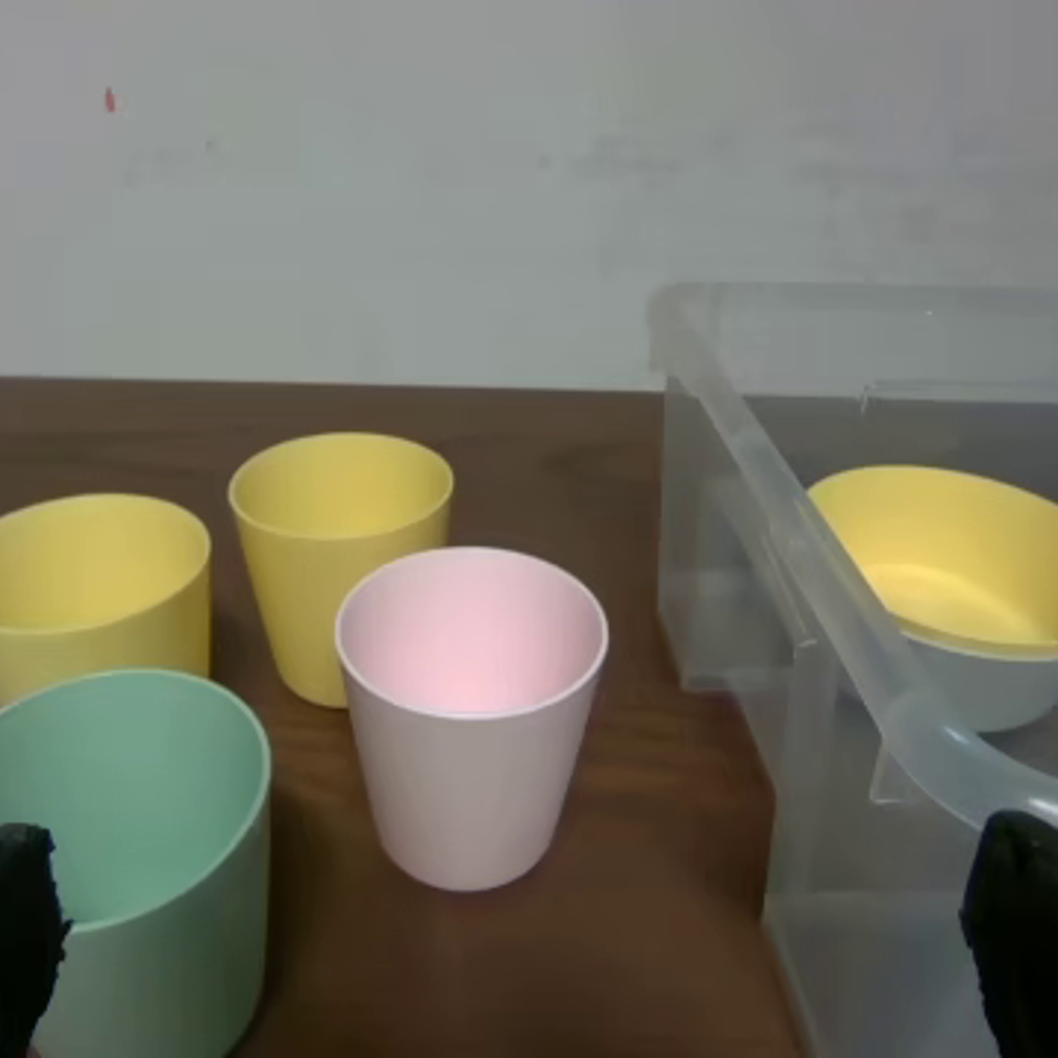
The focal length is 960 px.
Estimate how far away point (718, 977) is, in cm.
26.6
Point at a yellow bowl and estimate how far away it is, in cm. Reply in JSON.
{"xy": [1000, 577], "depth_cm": 37.7}
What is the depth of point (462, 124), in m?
0.52
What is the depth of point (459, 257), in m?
0.56
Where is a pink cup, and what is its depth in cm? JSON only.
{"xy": [471, 621], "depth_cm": 30.4}
